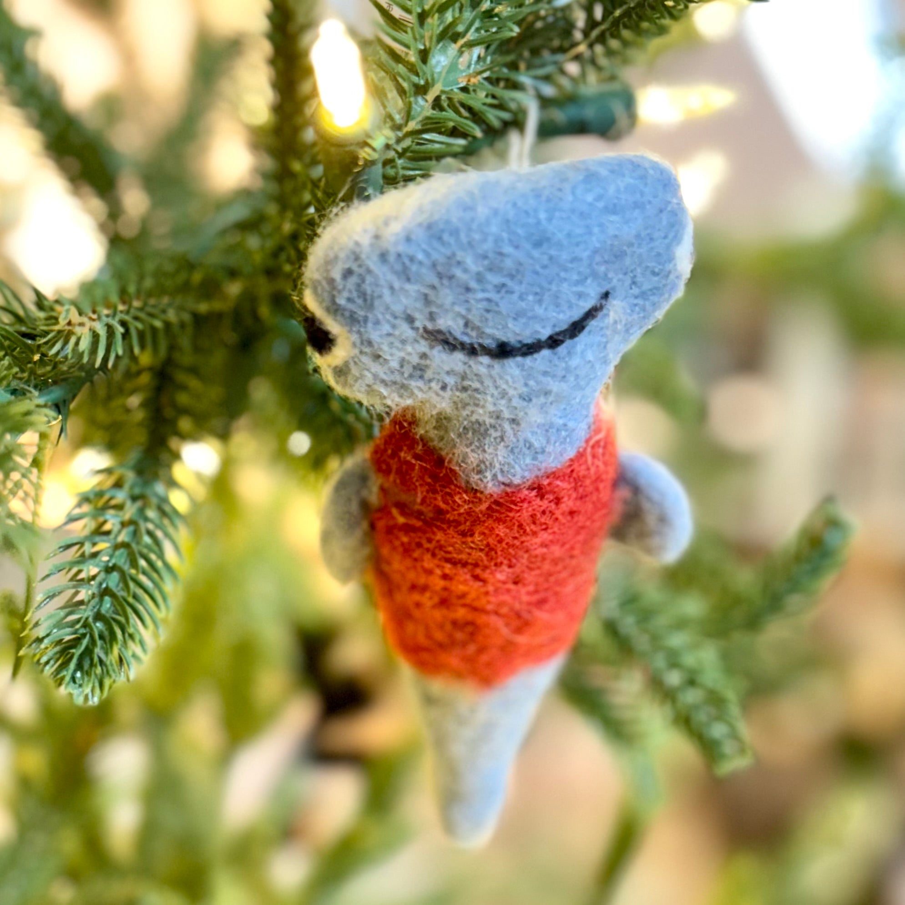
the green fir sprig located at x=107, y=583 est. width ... 2.2cm.
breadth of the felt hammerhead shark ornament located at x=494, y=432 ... 6.2cm.
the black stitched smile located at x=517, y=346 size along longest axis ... 2.8cm.
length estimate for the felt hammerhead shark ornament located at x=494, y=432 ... 11.2cm.
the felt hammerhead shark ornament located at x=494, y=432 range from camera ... 20.2cm.
